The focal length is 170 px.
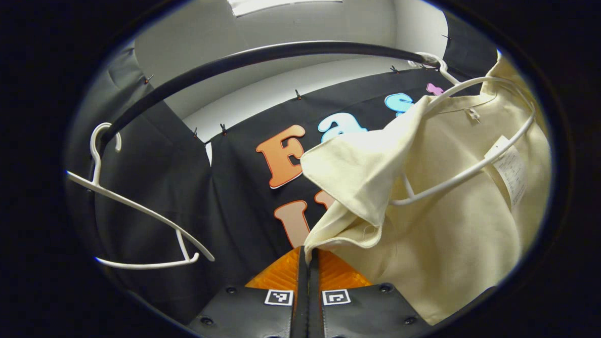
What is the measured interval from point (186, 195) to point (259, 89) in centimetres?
137.4

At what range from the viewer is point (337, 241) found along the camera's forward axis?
0.330ft

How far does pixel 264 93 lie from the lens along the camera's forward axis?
1.397m

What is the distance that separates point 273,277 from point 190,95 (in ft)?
6.154

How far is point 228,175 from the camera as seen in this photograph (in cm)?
81.2

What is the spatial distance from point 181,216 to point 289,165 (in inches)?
21.34

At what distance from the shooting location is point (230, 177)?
806 millimetres

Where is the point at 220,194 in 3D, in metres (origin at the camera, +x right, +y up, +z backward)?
(-0.421, -0.146, -0.765)

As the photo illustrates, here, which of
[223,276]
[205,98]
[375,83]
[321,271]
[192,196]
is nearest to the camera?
[321,271]

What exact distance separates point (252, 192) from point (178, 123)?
575 millimetres

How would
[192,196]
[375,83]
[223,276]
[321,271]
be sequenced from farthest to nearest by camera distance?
[375,83] → [192,196] → [223,276] → [321,271]

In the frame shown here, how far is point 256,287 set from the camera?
6.7 centimetres

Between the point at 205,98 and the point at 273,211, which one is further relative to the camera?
the point at 205,98

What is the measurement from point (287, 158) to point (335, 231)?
671mm

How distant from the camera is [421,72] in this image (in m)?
0.762

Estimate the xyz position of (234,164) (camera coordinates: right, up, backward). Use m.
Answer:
(-0.365, 0.031, -0.841)

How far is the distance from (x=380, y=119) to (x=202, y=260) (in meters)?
1.059

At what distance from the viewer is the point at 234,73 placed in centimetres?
127.9

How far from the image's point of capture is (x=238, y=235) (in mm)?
659

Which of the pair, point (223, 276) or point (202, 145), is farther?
point (202, 145)

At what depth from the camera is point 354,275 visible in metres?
0.078

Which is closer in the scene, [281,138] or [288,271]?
[288,271]

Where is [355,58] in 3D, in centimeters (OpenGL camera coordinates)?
(73.3, 176.3, -165.8)
